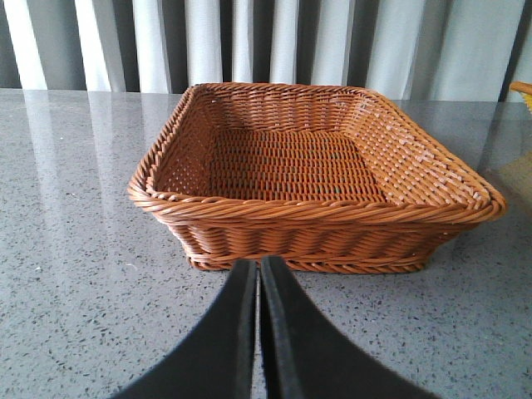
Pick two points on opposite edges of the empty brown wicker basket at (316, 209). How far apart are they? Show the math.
Physical size ≈ 23.8 cm
Edges: (135, 174), (487, 182)
Size in pixels = √((487 - 135)² + (182 - 174)²) = 352 px
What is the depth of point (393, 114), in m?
0.44
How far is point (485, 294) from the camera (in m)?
0.28
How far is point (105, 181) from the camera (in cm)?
41.2
